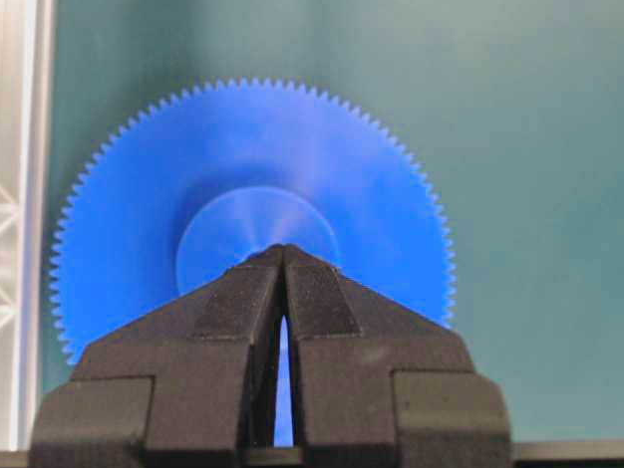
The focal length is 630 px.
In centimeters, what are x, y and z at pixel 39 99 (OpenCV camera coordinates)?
(-10.8, -5.3, 24.8)

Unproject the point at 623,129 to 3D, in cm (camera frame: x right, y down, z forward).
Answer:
(14.8, -4.9, 30.1)

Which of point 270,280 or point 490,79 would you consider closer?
point 270,280

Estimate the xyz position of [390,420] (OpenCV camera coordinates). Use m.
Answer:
(0.010, 0.025, 0.084)

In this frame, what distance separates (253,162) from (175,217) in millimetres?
40

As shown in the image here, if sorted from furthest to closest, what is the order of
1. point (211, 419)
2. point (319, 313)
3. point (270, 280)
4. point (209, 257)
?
1. point (209, 257)
2. point (270, 280)
3. point (319, 313)
4. point (211, 419)

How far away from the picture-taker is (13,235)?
9.55 inches

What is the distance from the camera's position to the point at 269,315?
128 millimetres

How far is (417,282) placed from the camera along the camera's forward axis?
0.876 feet

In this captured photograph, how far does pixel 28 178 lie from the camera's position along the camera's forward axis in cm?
23.8

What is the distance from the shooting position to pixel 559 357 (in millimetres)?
283

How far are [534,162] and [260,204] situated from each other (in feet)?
0.431

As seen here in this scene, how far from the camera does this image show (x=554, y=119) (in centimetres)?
29.8

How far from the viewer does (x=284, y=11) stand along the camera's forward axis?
11.18 inches

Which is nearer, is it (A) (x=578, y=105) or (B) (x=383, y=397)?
(B) (x=383, y=397)

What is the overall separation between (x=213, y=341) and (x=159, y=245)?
0.540 ft

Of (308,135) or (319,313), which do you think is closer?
(319,313)

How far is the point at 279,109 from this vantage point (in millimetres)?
273

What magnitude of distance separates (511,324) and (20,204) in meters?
0.211

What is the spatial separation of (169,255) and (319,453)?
0.616 feet

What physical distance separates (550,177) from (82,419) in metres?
0.260

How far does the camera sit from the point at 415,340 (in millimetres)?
96

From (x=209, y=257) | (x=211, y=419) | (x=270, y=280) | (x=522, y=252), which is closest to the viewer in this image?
(x=211, y=419)
